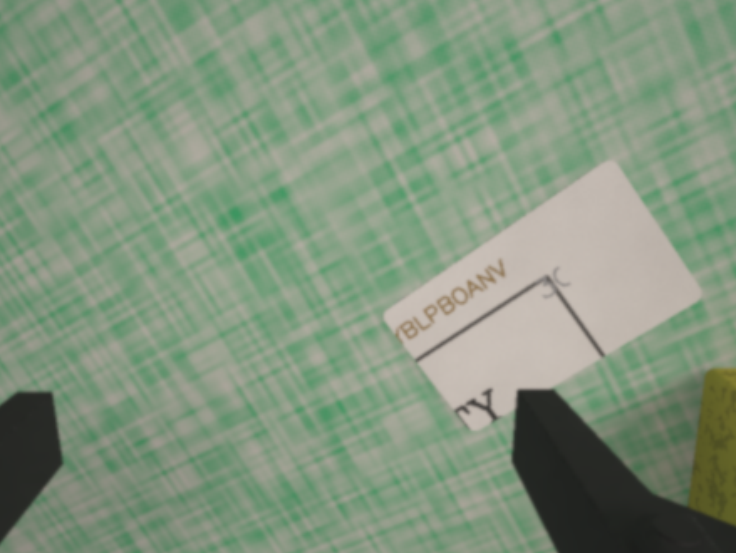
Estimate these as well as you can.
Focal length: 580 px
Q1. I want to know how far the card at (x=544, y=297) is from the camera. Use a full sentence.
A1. Measured from the camera, the card at (x=544, y=297) is 0.192 m away.

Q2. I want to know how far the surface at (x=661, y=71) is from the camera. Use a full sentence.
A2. Measured from the camera, the surface at (x=661, y=71) is 0.174 m away.

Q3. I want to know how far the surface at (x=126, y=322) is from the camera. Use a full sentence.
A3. Measured from the camera, the surface at (x=126, y=322) is 0.203 m away.

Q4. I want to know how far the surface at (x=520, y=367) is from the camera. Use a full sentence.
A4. Measured from the camera, the surface at (x=520, y=367) is 0.199 m away.

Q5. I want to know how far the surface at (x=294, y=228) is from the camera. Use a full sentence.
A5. Measured from the camera, the surface at (x=294, y=228) is 0.191 m away.

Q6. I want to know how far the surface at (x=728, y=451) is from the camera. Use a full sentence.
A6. Measured from the camera, the surface at (x=728, y=451) is 0.183 m away.

